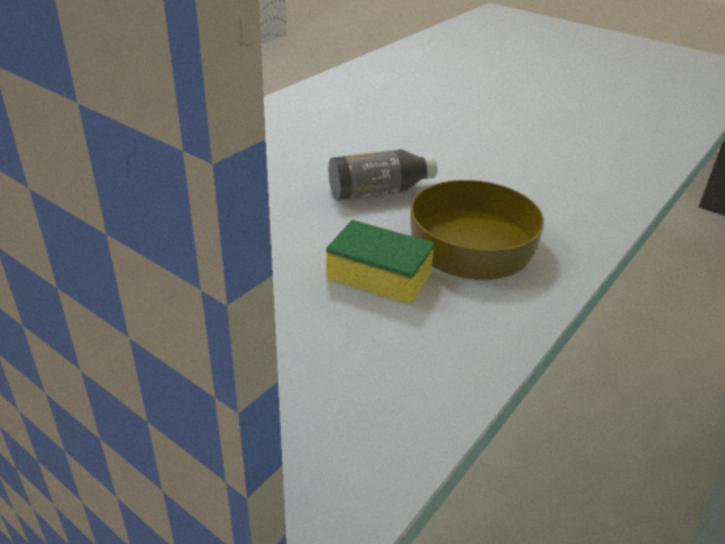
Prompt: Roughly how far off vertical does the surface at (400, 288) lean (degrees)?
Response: 0 deg

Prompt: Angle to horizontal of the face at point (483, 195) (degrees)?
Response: 85 deg

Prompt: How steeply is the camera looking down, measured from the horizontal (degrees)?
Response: 37 deg

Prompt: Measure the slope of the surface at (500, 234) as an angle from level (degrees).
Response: 0 deg

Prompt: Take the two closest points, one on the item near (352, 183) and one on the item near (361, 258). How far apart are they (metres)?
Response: 0.09 metres

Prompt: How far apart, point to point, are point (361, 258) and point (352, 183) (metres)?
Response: 0.16 metres

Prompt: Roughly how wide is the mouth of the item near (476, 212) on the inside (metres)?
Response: 0.14 metres

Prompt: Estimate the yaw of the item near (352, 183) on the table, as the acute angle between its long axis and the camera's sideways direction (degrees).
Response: 18 deg

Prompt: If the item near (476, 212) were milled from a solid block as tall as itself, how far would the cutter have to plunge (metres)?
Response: 0.04 metres

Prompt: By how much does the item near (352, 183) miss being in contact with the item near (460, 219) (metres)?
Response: 0.04 metres

